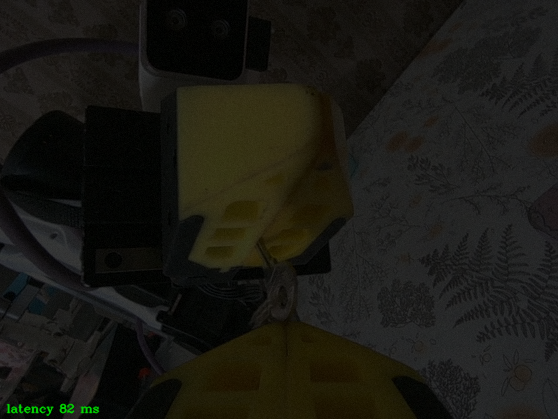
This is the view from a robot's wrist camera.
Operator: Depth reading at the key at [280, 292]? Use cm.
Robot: 9.4 centimeters
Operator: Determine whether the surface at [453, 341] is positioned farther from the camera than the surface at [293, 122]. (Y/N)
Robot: Y
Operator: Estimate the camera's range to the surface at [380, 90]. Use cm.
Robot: 70.2 centimeters
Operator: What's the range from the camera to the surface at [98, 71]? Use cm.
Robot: 58.8 centimeters
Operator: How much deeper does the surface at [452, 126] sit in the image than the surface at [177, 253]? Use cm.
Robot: 33.5 centimeters
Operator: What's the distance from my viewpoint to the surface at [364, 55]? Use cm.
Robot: 67.3 centimeters
